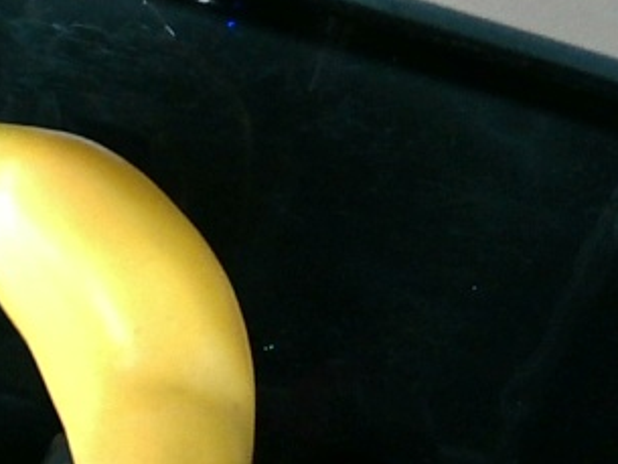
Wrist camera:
Question: The banana at (114, 337) and the point at (280, 130): distance?
Answer: About 127 mm

Question: Estimate how far from the lens the banana at (114, 337) is.
Answer: About 134 mm

Question: How far back from the lens is the point at (438, 165)?
Answer: About 256 mm

Question: how far away is the point at (578, 161) from the point at (438, 165)
Answer: About 44 mm

Question: Please verify whether the lens is less than 100 mm from the point at (284, 69). Answer yes or no.
Answer: No

Question: Which is more close to camera, the point at (280, 130) or the point at (610, 440)?
Answer: The point at (280, 130)

Question: From this vantage point, how far off is the point at (440, 428)?
Answer: About 293 mm

